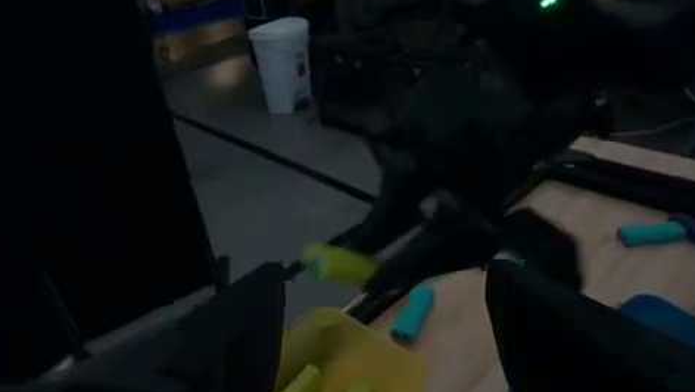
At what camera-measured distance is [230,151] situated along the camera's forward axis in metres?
3.11

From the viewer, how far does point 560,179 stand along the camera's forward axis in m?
0.76

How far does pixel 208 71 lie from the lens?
16.027 ft

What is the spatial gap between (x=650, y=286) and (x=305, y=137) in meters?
2.77

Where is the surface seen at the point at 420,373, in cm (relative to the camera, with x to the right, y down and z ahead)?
(6.1, 15.0, 40.1)

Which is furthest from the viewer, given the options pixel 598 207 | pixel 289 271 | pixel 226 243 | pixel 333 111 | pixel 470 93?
pixel 333 111

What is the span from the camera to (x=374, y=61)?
284.6cm

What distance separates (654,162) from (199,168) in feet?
8.49

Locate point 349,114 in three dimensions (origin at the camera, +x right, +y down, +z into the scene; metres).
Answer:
(0.013, -0.543, 3.175)

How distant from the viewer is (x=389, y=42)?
325.0cm

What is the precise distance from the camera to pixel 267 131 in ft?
11.04

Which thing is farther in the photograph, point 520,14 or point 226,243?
point 226,243

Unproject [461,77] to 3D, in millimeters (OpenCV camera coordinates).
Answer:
(64, -67, 270)

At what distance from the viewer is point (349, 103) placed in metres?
3.18

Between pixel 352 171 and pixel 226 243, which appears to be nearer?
pixel 226 243

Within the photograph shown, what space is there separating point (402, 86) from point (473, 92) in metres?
2.55

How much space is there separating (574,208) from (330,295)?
1241 mm

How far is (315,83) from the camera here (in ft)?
11.24

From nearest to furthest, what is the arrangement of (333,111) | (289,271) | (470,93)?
(470,93)
(289,271)
(333,111)

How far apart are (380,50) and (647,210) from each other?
2393 millimetres

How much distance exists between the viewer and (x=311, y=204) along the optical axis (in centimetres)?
243.3

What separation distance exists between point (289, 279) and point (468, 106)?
66.49 inches
